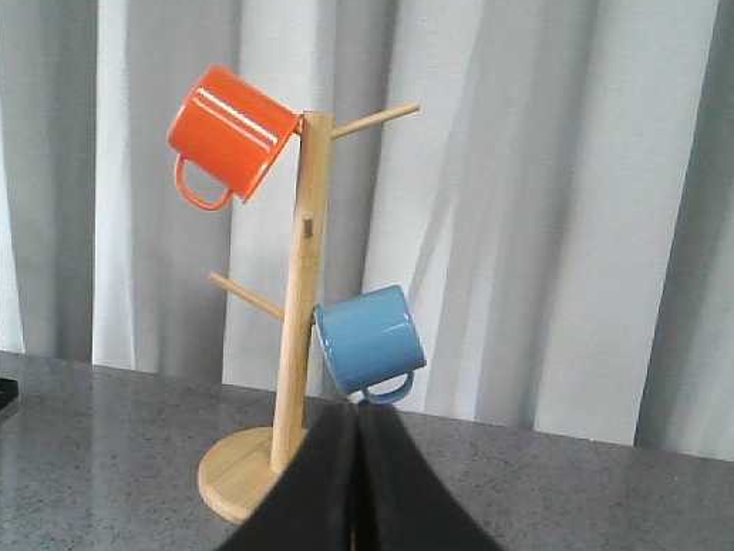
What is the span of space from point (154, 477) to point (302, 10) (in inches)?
16.39

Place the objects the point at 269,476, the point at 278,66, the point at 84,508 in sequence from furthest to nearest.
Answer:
1. the point at 278,66
2. the point at 269,476
3. the point at 84,508

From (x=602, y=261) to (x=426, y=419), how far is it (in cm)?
22.4

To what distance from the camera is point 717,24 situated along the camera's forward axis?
57.4 centimetres

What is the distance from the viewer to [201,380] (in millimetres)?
701

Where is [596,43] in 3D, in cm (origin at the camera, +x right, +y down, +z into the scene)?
(18.9, -19.0, 58.1)

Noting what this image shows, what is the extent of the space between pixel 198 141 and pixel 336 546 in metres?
0.433

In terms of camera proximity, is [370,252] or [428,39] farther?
[370,252]

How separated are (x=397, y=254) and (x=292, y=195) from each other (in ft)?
0.375

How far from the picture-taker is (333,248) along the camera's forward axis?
0.686 metres

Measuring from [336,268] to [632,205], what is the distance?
27.8cm

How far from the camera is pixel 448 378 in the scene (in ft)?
2.245

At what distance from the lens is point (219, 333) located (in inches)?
28.93

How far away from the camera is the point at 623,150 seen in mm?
589

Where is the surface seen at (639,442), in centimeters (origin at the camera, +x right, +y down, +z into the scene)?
(26.8, 16.4, 68.7)

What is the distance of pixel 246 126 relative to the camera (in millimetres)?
470

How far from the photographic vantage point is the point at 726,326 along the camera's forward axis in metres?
0.627

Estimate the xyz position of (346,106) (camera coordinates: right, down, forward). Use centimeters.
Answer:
(-1.9, -15.9, 66.0)

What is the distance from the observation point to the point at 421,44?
0.601m

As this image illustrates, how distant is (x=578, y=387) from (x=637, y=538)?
15.8 centimetres

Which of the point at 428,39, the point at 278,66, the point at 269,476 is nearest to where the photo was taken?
the point at 269,476

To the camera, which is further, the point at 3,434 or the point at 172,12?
the point at 172,12

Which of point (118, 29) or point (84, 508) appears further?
point (118, 29)
